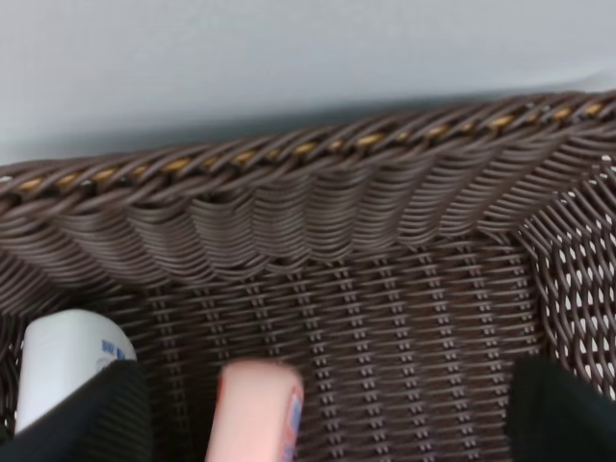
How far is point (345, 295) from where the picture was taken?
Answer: 0.267 metres
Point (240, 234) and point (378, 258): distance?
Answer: 0.070 metres
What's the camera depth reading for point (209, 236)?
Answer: 0.236 metres
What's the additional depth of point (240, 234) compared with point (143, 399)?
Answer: 0.122 metres
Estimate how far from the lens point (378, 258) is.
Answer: 0.272 metres
